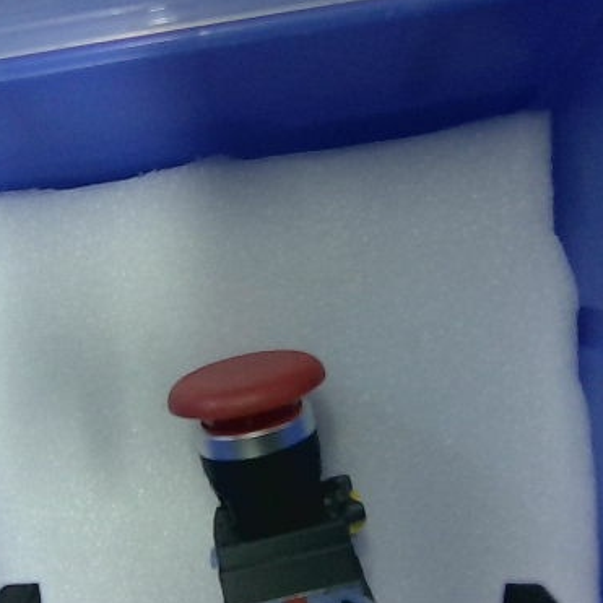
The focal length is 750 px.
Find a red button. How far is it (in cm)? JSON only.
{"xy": [242, 394], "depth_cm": 16.7}
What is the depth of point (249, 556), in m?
0.18
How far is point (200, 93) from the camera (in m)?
0.17
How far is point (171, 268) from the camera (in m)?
0.20
